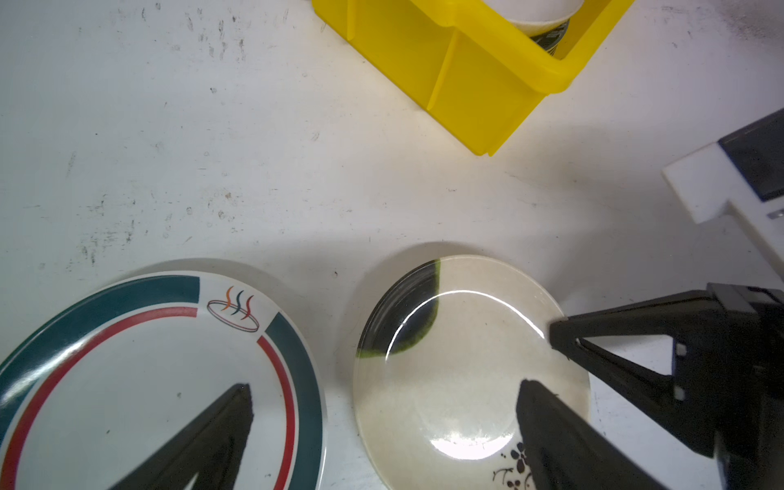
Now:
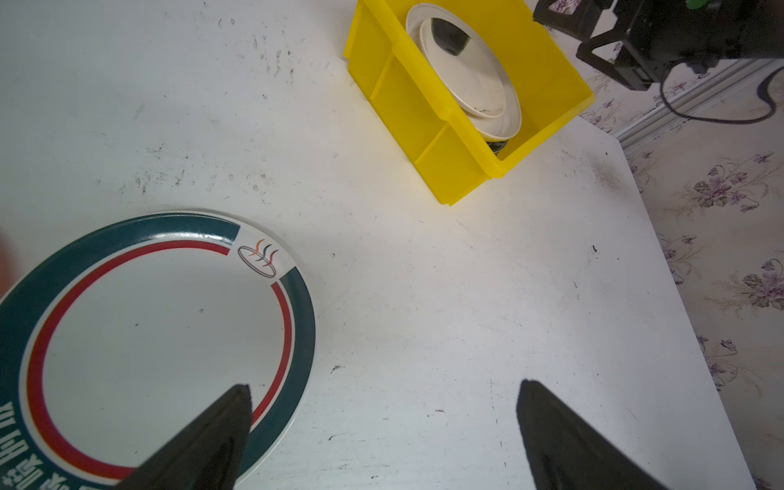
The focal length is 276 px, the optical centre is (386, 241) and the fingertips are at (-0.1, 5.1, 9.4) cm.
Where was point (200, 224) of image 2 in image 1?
[152, 289]
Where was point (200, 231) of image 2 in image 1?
[155, 297]
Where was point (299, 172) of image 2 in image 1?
[272, 176]
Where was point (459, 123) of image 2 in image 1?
[475, 21]
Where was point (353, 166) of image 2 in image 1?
[342, 143]
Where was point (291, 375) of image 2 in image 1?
[300, 454]
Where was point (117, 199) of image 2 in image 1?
[66, 280]
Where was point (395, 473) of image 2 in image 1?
out of view
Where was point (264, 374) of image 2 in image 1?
[269, 459]
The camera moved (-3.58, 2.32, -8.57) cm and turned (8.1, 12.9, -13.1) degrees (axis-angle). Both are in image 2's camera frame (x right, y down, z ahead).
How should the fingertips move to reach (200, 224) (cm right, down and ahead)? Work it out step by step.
Same point in image 1: (152, 289)
Lens distortion: small
With the camera's turn undone = (152, 289) rotated by (-8.1, -12.9, 13.1) degrees = (-4, 269)
Parallax in x = -4 - 200 = -204 px
Pixels from centre = -4 - 386 = -390 px
Depth = (focal length * move right - pixels from centre * move ahead) / parallax = (276 * (-3.58) - (-390) * (-8.57)) / (-204) = (-988.08 - 3342.3) / (-204) = -4330.38 / (-204) = 21.2 cm
Right of the camera: about -14.4 cm
Down from the camera: about -1.2 cm
Offset = (right, down, depth) - fingertips = (-14.4, -1.2, 21.2) - (-0.1, 5.1, 9.4) = (-14.3, -6.3, 11.8) cm
Is that point where the fingertips would close? no
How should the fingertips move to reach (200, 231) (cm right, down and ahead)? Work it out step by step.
Same point in image 1: (155, 297)
Lens distortion: small
With the camera's turn undone = (155, 297) rotated by (-8.1, -12.9, 13.1) degrees = (-3, 280)
Parallax in x = -3 - 200 = -203 px
Pixels from centre = -3 - 386 = -389 px
Depth = (focal length * move right - pixels from centre * move ahead) / parallax = (276 * (-3.58) - (-389) * (-8.57)) / (-203) = (-988.08 - 3333.73) / (-203) = -4321.81 / (-203) = 21.3 cm
Right of the camera = (x - centre x) * depth / focal length = (200 - 386) * 21.3 / 276 = -14.4 cm
Down from the camera = (y - centre y) * depth / focal length = (231 - 241) * 21.3 / 276 = -0.8 cm
Offset = (right, down, depth) - fingertips = (-14.4, -0.8, 21.3) - (-0.1, 5.1, 9.4) = (-14.3, -5.9, 11.9) cm
Is that point where the fingertips would close? no
